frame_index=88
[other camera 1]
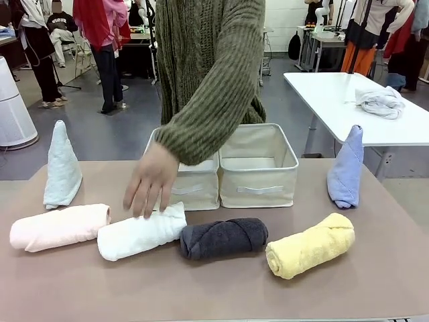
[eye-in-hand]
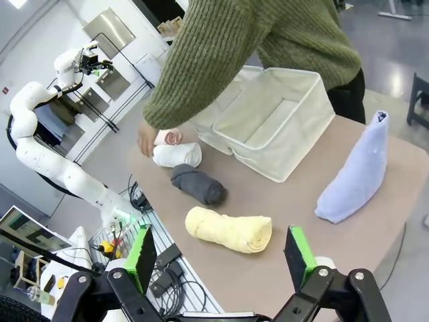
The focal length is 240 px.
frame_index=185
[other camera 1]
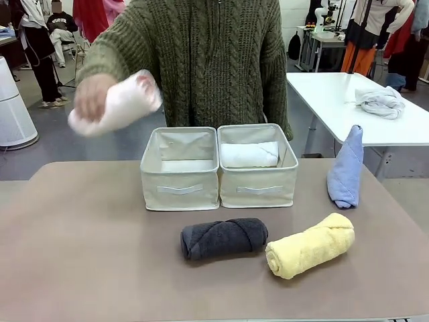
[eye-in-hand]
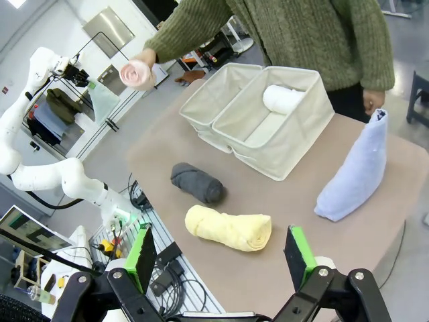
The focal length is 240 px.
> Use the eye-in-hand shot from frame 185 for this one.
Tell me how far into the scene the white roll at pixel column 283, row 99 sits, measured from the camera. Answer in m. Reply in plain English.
It's 0.694 metres away.
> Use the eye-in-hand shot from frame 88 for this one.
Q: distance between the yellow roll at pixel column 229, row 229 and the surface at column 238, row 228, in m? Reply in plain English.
That's roughly 0.024 metres.
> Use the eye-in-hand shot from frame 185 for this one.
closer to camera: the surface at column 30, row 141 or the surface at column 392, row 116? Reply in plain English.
The nearer one is the surface at column 392, row 116.
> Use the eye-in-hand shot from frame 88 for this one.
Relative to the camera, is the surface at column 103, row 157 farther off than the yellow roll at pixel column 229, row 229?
yes
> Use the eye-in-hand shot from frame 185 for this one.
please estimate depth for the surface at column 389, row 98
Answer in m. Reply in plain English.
About 1.521 metres from the camera.
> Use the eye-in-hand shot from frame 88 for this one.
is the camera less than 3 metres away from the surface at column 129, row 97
no
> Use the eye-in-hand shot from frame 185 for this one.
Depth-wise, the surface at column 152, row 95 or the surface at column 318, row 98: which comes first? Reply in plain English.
the surface at column 318, row 98
